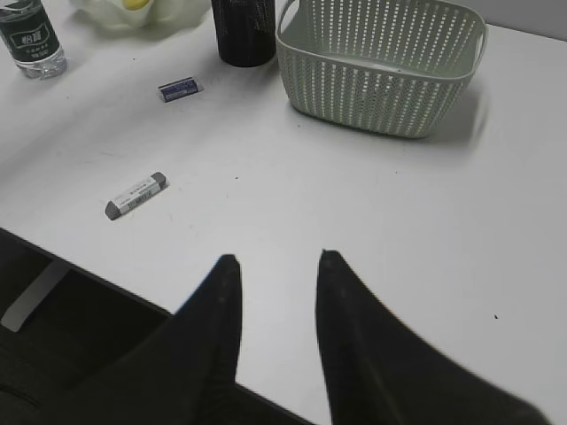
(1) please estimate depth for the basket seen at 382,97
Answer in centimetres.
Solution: 43 cm
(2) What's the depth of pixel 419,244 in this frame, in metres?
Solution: 0.39 m
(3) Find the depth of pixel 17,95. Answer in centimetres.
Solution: 53 cm
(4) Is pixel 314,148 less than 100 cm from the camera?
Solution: Yes
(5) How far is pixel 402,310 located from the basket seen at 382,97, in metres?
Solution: 0.20 m
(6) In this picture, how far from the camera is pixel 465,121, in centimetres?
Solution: 49 cm
